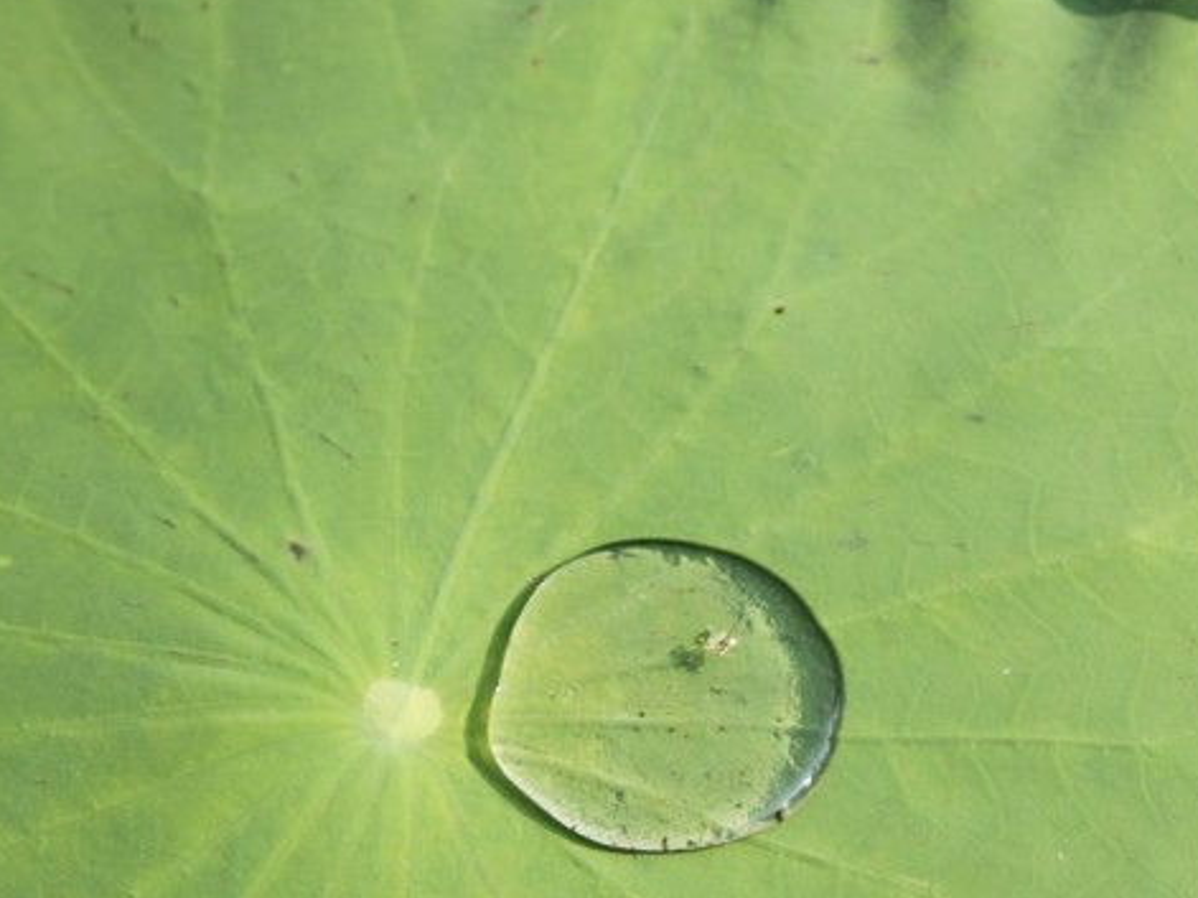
What's the camera depth reading for the spot at pixel [1191, 449], in cm? 39.7 centimetres.
is the small water bead seen at [665, 695] further away than 76 centimetres from cam No.
Tell me the distance from the viewpoint to the spot at pixel [354, 774]. Report lengths in cm. 37.3 centimetres.
Estimate the camera's range to the spot at pixel [415, 377]. Report lengths in cm. 39.4 centimetres.
For this image, determine the depth of the spot at pixel [415, 848]. Report lengths in cm. 37.0 centimetres.
